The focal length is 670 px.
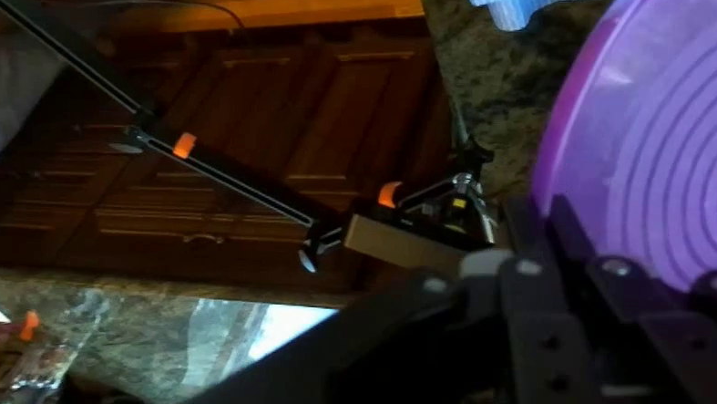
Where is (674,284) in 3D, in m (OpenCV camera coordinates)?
(0.095, 0.025, 0.194)

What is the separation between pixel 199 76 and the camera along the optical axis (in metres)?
1.761

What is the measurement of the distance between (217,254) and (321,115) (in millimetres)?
404

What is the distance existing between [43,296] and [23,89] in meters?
0.448

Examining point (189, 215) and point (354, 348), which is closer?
point (354, 348)

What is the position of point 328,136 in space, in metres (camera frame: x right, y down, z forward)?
(-0.063, -0.141, 1.427)

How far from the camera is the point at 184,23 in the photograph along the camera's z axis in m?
1.947

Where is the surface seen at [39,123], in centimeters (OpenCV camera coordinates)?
(-83.1, -20.8, 181.4)

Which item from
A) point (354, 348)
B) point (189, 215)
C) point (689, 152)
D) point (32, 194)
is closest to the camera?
point (354, 348)

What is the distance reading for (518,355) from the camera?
3.71 inches

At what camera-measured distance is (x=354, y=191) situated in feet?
4.204

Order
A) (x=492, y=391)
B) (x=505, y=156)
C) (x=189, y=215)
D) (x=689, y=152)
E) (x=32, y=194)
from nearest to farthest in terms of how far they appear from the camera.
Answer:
(x=492, y=391), (x=689, y=152), (x=505, y=156), (x=189, y=215), (x=32, y=194)

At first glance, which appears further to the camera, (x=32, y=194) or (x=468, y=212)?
(x=32, y=194)

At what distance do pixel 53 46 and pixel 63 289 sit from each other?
785mm

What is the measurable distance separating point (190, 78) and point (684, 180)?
1687 mm

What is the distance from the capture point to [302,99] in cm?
154.7

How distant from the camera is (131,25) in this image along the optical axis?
6.588 ft

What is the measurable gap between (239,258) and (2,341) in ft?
2.626

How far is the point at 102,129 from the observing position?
1706mm

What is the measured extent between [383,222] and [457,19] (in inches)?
8.80

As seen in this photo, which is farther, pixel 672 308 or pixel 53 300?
pixel 53 300

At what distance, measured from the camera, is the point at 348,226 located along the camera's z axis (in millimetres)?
521

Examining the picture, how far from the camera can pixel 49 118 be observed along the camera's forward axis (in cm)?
182.5
